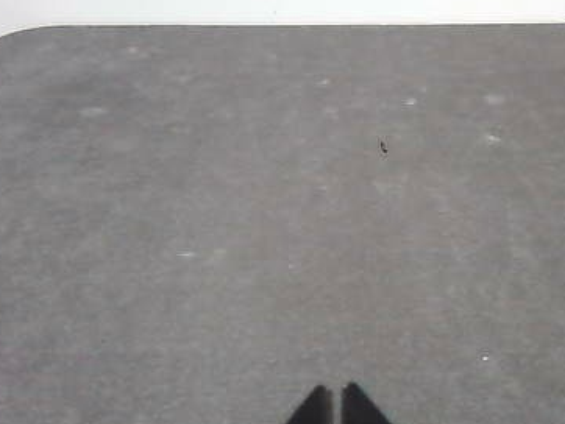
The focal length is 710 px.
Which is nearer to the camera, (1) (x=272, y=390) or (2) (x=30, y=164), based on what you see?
(1) (x=272, y=390)

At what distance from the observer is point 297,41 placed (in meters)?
0.664

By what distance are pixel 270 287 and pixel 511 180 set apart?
17.8cm

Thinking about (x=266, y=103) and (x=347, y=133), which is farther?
(x=266, y=103)

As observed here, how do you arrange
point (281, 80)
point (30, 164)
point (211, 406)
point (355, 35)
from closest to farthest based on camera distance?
point (211, 406) < point (30, 164) < point (281, 80) < point (355, 35)

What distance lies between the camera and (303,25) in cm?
70.6

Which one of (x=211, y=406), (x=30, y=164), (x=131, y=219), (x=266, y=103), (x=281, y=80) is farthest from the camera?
(x=281, y=80)

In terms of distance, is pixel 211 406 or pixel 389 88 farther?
pixel 389 88

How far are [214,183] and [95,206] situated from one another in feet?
0.227

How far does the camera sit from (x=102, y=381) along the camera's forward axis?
0.292 metres

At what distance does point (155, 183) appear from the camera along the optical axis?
1.425 feet

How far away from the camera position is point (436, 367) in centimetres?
28.9

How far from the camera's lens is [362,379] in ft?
0.935

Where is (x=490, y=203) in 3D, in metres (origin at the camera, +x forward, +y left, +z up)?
(0.403, -0.121, 0.005)

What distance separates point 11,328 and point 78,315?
0.028 metres

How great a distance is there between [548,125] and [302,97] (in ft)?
0.601

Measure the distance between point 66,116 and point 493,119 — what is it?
1.006ft

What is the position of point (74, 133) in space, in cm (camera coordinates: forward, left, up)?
(49.8, 14.1, 5.3)

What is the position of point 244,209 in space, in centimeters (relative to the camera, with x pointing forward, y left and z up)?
(40.4, 2.2, 0.1)

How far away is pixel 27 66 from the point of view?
62.0cm

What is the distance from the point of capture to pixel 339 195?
415 millimetres

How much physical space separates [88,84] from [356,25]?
0.893 ft

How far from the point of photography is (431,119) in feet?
1.659
